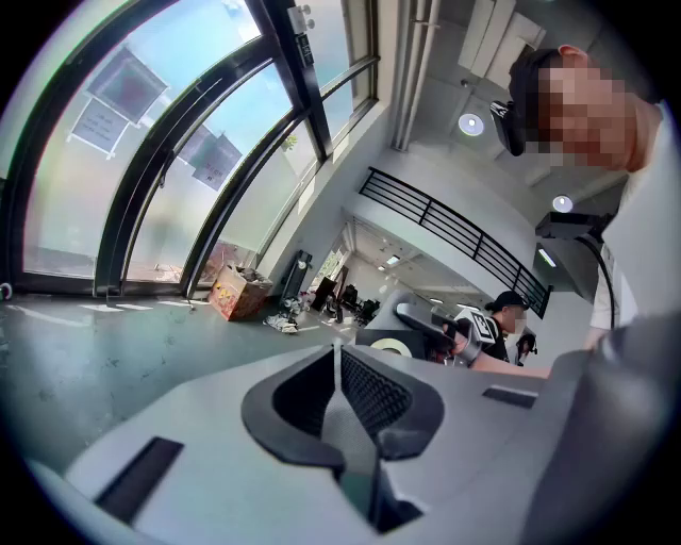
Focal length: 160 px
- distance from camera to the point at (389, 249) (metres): 4.561
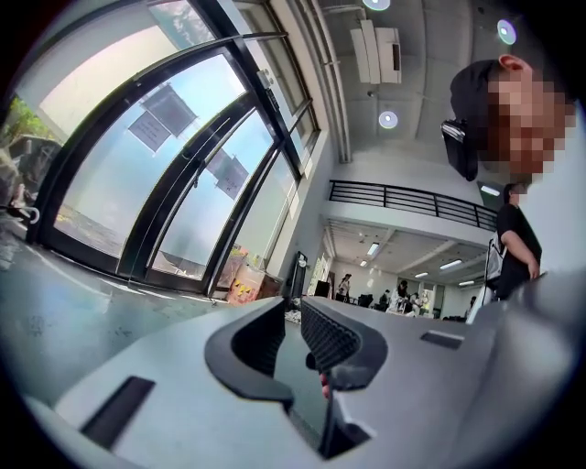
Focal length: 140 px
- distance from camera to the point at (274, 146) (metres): 1.855
